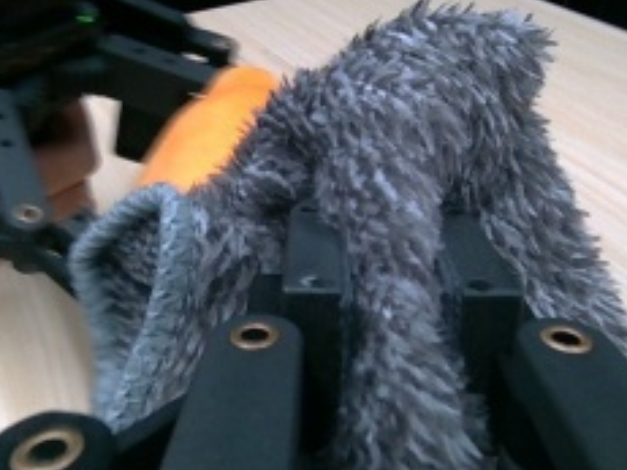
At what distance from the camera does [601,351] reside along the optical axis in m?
0.068

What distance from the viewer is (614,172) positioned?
0.359 meters

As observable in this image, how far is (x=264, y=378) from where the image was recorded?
63 millimetres

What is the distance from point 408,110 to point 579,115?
0.376m

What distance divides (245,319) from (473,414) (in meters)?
0.031

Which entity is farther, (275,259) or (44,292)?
(44,292)

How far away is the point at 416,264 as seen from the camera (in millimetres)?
79

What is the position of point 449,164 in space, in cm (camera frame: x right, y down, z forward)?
(2.1, -1.1, 9.0)

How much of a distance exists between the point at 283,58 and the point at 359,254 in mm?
428

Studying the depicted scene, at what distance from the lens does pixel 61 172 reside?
8.62 inches

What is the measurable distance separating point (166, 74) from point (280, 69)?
287mm

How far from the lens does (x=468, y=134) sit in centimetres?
9.1

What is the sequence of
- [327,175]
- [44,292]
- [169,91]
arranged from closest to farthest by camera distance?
[327,175] → [169,91] → [44,292]

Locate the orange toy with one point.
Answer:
(204,123)

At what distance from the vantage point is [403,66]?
0.303ft

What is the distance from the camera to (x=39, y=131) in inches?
8.38

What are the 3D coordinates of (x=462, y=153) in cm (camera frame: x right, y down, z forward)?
(2.3, -1.3, 9.1)

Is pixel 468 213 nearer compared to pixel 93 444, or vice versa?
pixel 93 444
